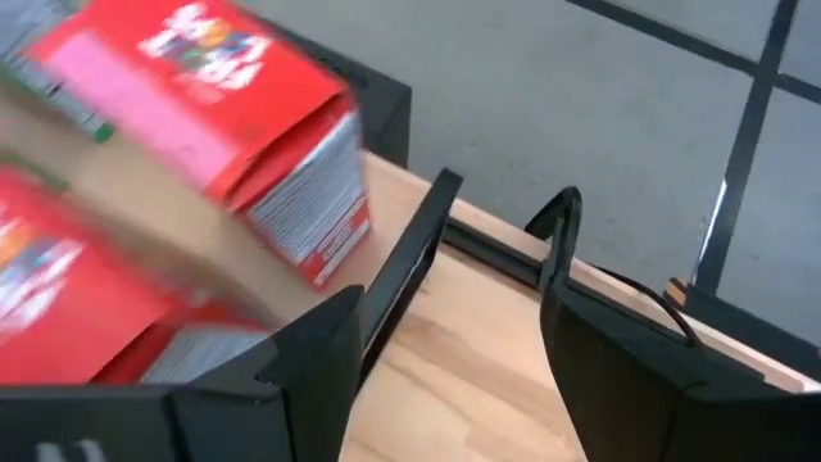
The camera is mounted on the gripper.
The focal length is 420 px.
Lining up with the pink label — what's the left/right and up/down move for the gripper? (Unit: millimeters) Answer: 73 mm to the left, then 49 mm up.
